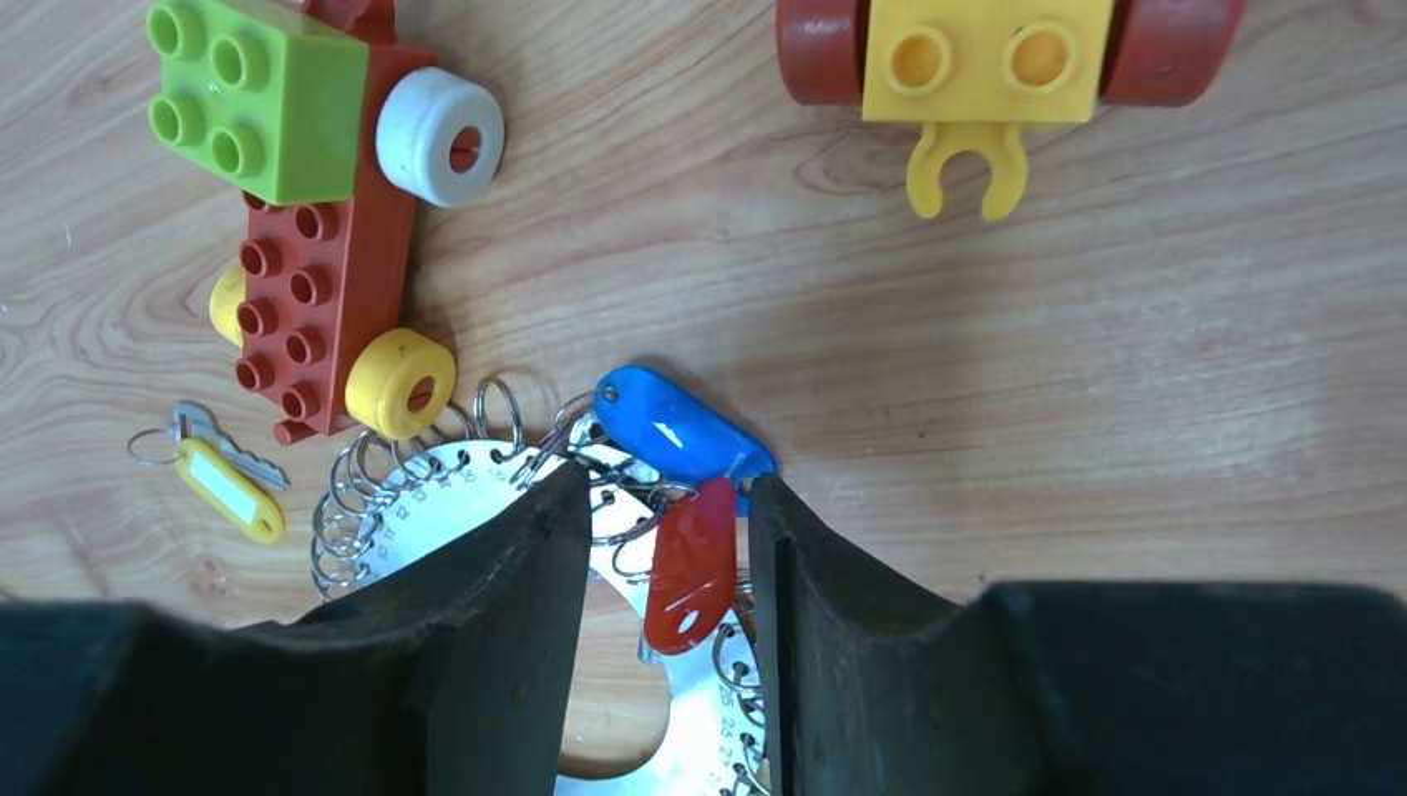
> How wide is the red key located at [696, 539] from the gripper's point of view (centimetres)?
1.8 cm.
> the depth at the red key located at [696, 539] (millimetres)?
151 mm.
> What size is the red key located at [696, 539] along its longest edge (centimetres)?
3.8 cm.
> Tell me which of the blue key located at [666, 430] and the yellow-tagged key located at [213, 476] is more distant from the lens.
The yellow-tagged key.
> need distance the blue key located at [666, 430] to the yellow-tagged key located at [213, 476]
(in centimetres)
18.3 cm.
